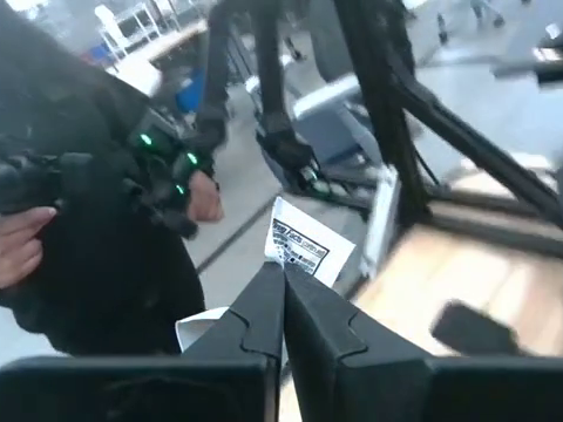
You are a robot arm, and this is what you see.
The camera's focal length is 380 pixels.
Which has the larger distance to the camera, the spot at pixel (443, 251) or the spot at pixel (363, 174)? spot at pixel (363, 174)
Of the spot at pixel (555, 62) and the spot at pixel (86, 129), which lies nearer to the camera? spot at pixel (86, 129)
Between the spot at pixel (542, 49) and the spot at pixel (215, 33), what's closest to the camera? spot at pixel (215, 33)
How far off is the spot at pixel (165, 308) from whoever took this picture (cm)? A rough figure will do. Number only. 66
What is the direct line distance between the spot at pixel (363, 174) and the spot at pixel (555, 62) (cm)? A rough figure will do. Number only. 35
